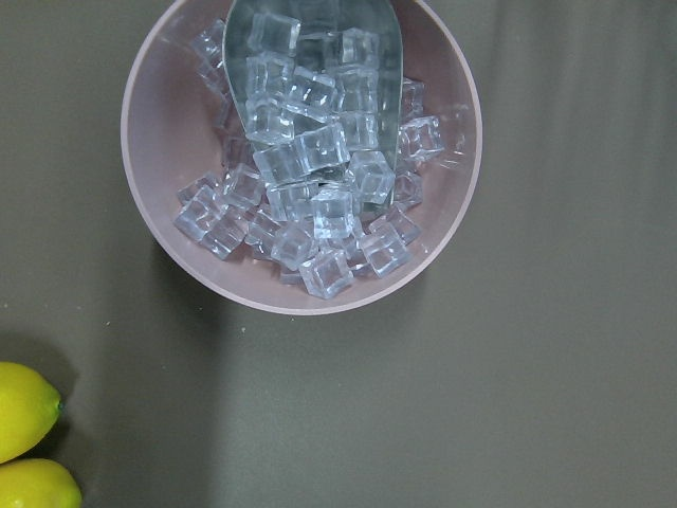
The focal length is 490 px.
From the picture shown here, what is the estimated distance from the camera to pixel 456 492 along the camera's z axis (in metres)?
0.39

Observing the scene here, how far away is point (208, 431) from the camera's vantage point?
36.8 cm

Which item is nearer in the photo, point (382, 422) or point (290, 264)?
point (290, 264)

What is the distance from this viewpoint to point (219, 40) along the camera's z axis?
29.6cm

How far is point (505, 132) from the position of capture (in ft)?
1.24

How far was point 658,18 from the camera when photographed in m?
0.38

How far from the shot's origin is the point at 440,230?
29.5 cm

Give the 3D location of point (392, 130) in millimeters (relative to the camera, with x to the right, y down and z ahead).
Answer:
(31, -71, 286)

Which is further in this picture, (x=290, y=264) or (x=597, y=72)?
(x=597, y=72)

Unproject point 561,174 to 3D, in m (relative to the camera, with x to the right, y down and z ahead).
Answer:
(0.173, -0.061, 0.382)

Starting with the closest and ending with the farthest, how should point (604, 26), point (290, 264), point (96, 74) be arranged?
point (290, 264) → point (96, 74) → point (604, 26)

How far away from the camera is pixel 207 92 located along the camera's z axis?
0.33m

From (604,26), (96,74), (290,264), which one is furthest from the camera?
(604,26)

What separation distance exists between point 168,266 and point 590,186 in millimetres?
330

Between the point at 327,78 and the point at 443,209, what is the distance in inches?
4.13

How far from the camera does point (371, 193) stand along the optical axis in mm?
289

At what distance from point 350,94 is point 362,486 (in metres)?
0.29

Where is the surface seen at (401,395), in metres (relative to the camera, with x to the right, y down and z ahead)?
(0.048, 0.111, 0.379)

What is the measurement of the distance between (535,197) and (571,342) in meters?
0.12

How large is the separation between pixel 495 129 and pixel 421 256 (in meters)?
0.15

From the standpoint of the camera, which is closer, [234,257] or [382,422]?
[234,257]

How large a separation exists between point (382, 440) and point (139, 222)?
0.810 ft

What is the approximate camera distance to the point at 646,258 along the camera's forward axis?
38.9 cm
